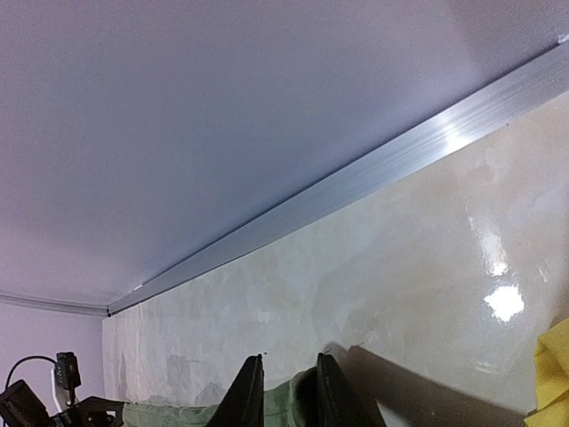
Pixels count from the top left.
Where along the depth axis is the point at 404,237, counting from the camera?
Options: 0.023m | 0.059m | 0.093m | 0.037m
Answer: 0.093m
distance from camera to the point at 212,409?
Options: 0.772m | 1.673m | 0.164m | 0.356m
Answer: 0.164m
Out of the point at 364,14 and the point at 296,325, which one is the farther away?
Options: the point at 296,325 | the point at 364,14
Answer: the point at 296,325
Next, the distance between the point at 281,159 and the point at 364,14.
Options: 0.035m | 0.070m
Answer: 0.070m
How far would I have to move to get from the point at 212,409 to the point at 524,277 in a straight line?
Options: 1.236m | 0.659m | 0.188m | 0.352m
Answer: 0.188m
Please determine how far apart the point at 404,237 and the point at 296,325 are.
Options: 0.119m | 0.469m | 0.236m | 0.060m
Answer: 0.060m
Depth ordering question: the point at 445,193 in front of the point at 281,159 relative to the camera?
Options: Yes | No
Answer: Yes
